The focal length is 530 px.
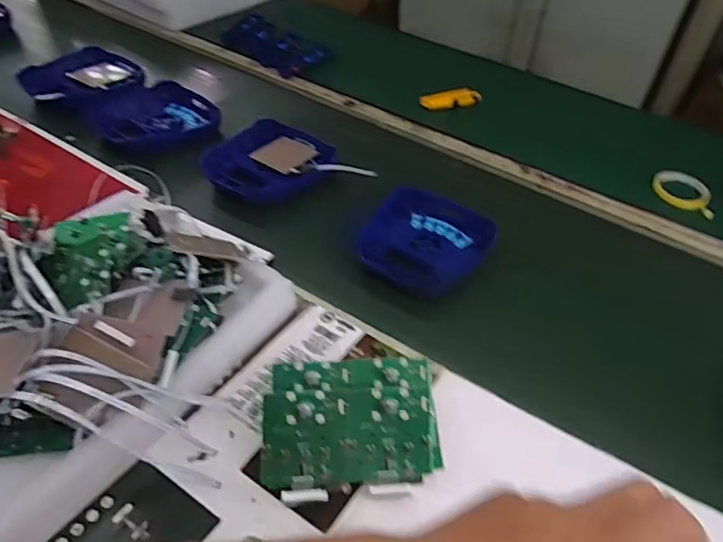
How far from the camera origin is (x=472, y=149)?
35.14 inches

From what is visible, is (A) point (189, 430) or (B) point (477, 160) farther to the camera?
(B) point (477, 160)

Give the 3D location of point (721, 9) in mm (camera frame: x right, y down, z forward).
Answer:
(1196, -867, 1622)

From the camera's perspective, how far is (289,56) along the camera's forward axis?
1.090 m

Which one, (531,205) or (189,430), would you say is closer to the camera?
(189,430)

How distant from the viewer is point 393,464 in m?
0.476

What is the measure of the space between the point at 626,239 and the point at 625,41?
54.44 inches

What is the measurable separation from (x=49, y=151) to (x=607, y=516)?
2.911 ft

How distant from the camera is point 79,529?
0.465 meters

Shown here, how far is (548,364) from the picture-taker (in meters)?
0.806

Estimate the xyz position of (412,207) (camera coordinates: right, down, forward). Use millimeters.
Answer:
(78, -94, 770)

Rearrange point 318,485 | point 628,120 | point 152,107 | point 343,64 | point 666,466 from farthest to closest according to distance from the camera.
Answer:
point 343,64
point 152,107
point 628,120
point 666,466
point 318,485

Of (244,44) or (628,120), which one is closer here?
(628,120)

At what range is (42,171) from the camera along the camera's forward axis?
2.629ft

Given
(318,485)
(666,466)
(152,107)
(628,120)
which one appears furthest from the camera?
(152,107)

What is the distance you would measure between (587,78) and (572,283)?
1.398 meters

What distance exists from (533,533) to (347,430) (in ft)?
0.857

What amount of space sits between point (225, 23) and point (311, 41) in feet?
0.652

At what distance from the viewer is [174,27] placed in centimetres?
115.5

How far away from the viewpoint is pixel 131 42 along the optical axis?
1.293m

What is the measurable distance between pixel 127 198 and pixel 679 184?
82.4cm

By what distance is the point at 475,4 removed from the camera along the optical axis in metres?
1.920

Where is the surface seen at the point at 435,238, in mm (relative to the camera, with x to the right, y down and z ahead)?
(108, -46, 738)
